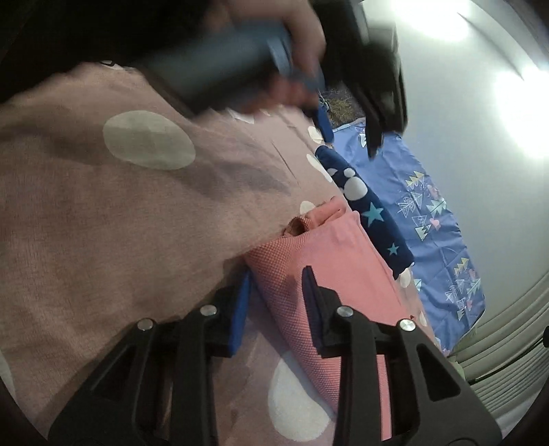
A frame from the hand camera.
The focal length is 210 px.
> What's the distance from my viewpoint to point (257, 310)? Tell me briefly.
Point (257, 310) sits 11.0 centimeters from the camera.
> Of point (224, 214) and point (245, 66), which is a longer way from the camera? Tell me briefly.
Of point (224, 214) and point (245, 66), the one with the larger depth is point (224, 214).
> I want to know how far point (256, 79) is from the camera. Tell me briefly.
From the lens, point (256, 79) is about 7.9 centimeters away.
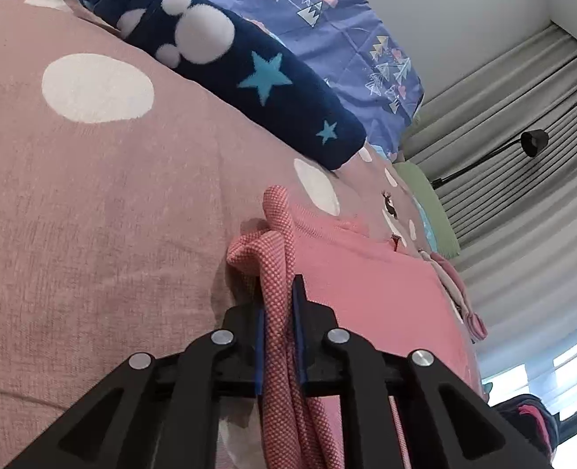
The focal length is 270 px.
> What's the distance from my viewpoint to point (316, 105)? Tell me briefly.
Point (316, 105) sits 27.3 centimeters from the camera.
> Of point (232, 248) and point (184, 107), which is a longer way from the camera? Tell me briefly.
Of point (232, 248) and point (184, 107), the one with the larger depth is point (184, 107).
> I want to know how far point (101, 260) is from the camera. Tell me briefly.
From the lens, point (101, 260) is about 7.5 centimeters away.
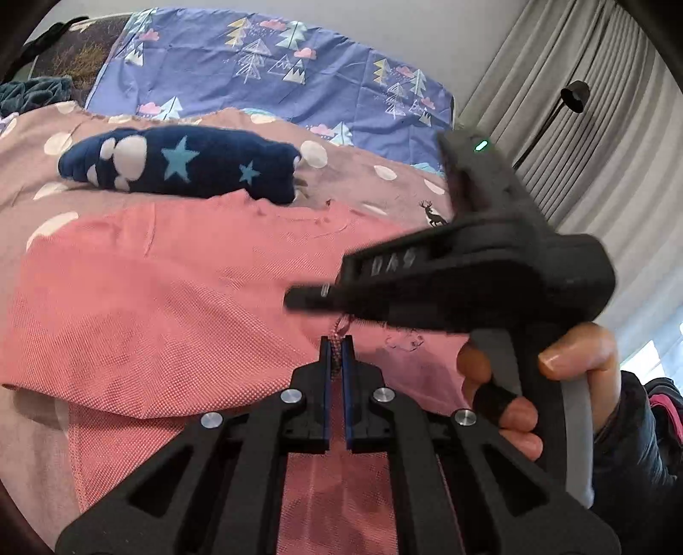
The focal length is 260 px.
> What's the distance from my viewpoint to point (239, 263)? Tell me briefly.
Point (239, 263) sits 20.6 centimeters from the camera.
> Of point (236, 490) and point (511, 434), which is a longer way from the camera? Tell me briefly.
Of point (236, 490) and point (511, 434), the one with the larger depth is point (511, 434).
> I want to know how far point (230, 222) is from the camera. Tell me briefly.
From the lens, point (230, 222) is about 23.2 centimeters away.
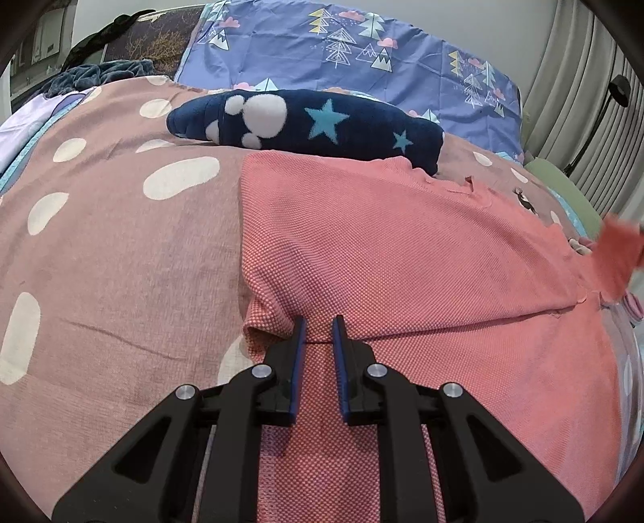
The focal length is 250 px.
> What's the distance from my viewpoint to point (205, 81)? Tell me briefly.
Point (205, 81) sits 54.9 centimeters from the camera.
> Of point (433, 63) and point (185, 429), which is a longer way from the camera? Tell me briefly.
Of point (433, 63) and point (185, 429), the one with the larger depth is point (433, 63).
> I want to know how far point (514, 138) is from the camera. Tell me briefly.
From the lens, point (514, 138) is about 77.4 centimeters away.
